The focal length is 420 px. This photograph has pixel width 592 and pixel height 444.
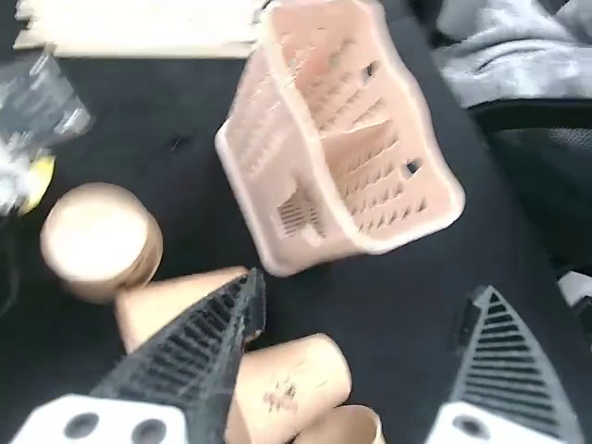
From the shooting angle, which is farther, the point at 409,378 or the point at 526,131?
the point at 526,131

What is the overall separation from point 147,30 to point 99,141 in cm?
10.7

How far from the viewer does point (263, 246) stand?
348mm

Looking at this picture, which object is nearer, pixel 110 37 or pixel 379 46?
pixel 379 46

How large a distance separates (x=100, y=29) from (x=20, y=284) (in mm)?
208

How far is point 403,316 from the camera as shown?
0.393 meters

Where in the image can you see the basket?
(342, 140)

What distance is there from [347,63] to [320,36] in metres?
0.027

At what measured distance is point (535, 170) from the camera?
0.460 metres

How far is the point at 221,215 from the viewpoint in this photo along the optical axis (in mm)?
347

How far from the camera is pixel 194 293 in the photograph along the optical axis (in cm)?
27.5

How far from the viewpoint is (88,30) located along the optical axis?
0.339m

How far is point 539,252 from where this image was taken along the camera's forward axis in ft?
1.505

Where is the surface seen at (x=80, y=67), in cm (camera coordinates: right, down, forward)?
(-16.5, -11.7, 33.2)

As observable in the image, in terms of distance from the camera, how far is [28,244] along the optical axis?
29.7 cm

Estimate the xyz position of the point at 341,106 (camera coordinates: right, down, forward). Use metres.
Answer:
(0.039, -0.083, 0.319)

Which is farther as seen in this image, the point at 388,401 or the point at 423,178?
the point at 388,401

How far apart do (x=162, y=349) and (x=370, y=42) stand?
24.0cm
